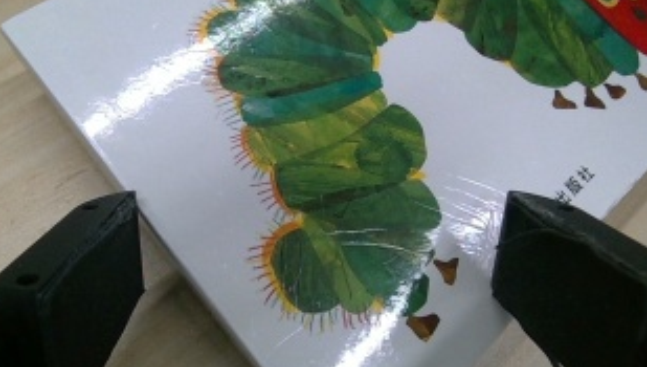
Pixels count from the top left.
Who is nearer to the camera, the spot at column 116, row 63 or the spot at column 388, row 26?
It's the spot at column 116, row 63.
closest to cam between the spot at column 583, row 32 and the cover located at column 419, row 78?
The cover located at column 419, row 78 is in front.
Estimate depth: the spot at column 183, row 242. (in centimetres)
Roughly 8.6 cm from the viewpoint.
